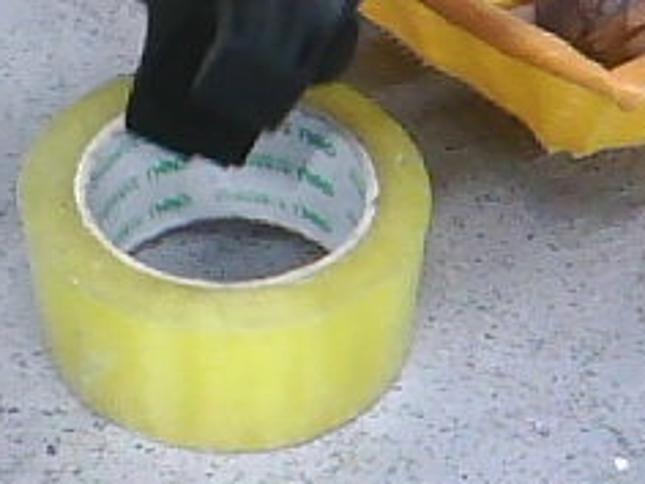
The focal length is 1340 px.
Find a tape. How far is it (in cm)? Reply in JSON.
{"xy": [214, 367], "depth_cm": 33.7}
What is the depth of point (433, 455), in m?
0.37
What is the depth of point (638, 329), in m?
0.41
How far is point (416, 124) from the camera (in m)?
0.47
